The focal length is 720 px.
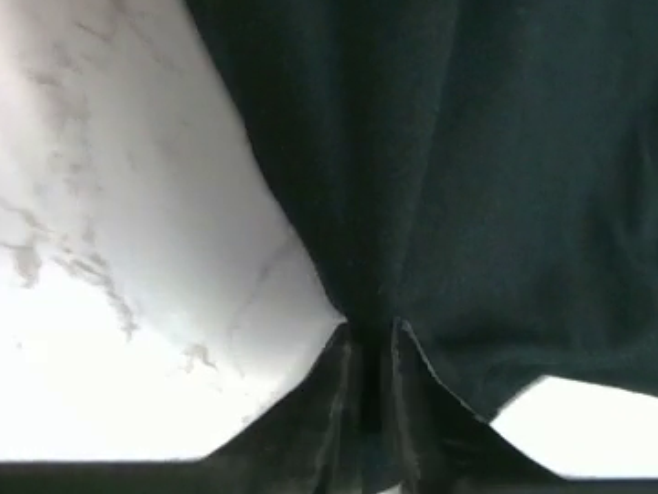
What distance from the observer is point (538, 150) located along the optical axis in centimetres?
22.8

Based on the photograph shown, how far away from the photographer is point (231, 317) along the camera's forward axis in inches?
8.26

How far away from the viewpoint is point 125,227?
19.2cm

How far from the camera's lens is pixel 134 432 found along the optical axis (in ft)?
0.68

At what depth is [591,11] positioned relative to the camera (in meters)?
0.23

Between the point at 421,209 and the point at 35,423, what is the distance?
12.4 cm

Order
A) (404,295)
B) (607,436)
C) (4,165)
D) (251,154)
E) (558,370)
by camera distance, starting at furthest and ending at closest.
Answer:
(607,436) → (558,370) → (404,295) → (251,154) → (4,165)

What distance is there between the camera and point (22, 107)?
6.89 inches

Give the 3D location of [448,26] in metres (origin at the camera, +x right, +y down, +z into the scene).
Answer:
(0.033, -0.061, 0.196)

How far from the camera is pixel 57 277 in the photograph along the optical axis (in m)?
0.19

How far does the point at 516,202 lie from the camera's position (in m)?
0.23

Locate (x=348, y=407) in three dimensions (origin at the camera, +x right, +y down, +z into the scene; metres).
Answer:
(0.003, 0.022, 0.101)

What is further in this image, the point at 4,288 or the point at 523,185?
the point at 523,185

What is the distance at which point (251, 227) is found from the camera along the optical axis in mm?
205

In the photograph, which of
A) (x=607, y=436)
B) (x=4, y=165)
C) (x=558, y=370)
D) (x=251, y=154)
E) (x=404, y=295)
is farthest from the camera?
(x=607, y=436)

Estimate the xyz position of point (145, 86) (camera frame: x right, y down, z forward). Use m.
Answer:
(-0.046, -0.040, 0.184)

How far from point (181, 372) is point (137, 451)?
0.087ft

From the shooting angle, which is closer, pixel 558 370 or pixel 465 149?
pixel 465 149

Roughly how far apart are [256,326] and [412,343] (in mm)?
95

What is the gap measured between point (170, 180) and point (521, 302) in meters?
0.12

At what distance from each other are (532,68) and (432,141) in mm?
41

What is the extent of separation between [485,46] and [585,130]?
5.2 centimetres

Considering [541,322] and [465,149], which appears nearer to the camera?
[465,149]
